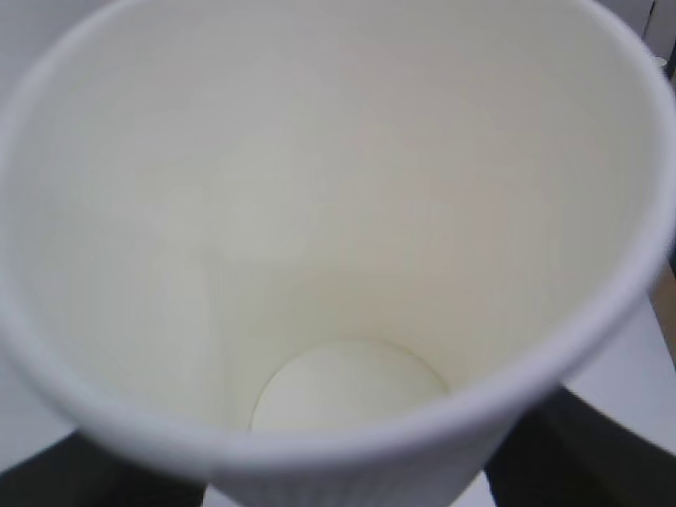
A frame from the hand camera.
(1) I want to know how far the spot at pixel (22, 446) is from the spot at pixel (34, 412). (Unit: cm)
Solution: A string stretched from the spot at pixel (22, 446) to the spot at pixel (34, 412) would measure 2.0 cm.
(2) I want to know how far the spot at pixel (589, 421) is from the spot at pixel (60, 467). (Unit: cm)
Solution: A string stretched from the spot at pixel (589, 421) to the spot at pixel (60, 467) would measure 7.4 cm.
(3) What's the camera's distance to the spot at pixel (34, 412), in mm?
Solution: The camera is separated from the spot at pixel (34, 412) by 295 mm.
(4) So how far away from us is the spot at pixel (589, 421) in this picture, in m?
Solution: Measured from the camera, the spot at pixel (589, 421) is 0.077 m away.
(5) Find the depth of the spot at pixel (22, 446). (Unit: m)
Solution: The camera sees the spot at pixel (22, 446) at a depth of 0.280 m.
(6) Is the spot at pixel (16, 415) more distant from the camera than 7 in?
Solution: Yes.
